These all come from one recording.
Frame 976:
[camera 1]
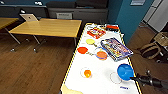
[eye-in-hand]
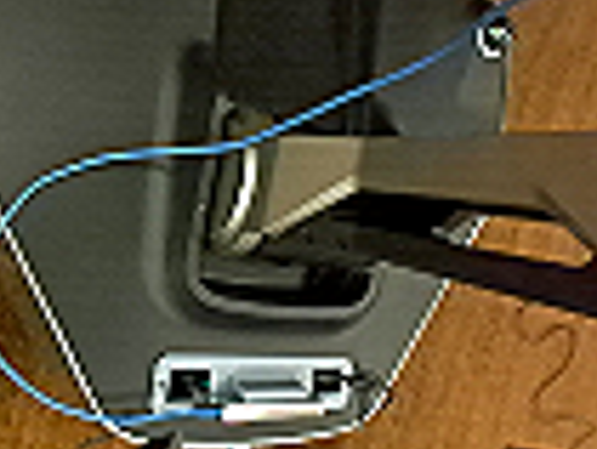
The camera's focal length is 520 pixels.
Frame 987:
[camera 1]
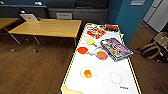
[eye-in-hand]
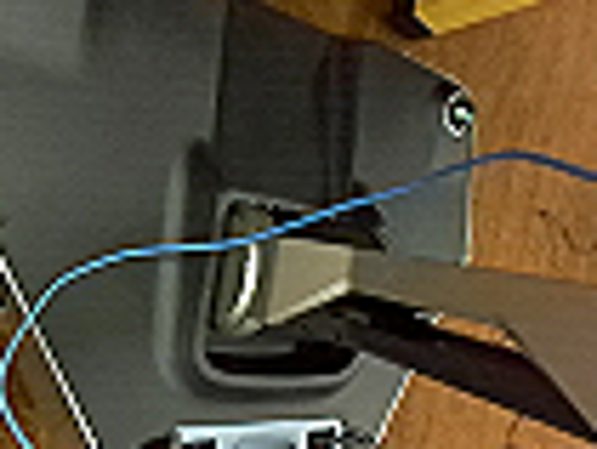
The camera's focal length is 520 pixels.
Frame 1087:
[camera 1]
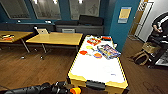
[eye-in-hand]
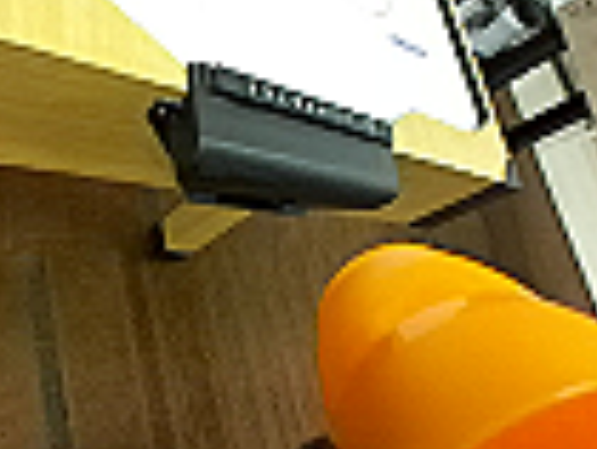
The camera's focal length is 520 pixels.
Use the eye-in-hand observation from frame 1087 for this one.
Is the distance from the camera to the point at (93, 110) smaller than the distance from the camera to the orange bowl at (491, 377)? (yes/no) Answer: no
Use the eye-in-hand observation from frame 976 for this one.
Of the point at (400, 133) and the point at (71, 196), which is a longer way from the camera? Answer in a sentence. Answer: Between the point at (71, 196) and the point at (400, 133), the one that lies farther from the camera is the point at (400, 133).
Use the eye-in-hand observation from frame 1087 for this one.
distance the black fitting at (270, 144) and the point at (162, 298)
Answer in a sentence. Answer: The real-world distance between the black fitting at (270, 144) and the point at (162, 298) is approximately 87.9 centimetres.
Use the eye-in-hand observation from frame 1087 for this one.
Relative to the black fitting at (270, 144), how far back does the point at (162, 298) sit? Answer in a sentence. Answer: The point at (162, 298) is farther from the camera than the black fitting at (270, 144) by 79.3 centimetres.
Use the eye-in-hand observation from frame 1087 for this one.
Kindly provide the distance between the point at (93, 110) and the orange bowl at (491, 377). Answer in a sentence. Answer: The estimated distance from the orange bowl at (491, 377) to the point at (93, 110) is 32.7 centimetres.
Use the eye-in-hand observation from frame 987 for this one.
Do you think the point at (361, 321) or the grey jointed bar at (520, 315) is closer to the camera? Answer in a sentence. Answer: The point at (361, 321) and the grey jointed bar at (520, 315) differ in depth, and the closer of them is the grey jointed bar at (520, 315).
